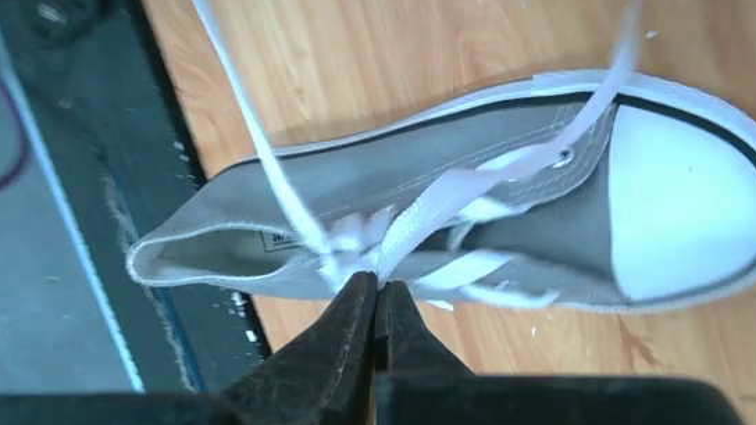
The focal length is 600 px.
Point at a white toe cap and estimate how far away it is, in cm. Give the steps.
Position in the image: (688, 195)
Endpoints: (686, 122), (694, 289)
Size in the image = sqrt((694 - 686)**2 + (289 - 122)**2) = 167 px
Real size ~ 6.3 cm
Depth = focal length * real size / size in the image = 600 * 6.3 / 167 = 22.6 cm
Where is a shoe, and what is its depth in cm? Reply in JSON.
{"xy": [587, 190], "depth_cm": 23.5}
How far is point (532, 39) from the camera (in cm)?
24.1
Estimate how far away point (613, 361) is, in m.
0.260
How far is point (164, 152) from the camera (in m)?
0.352
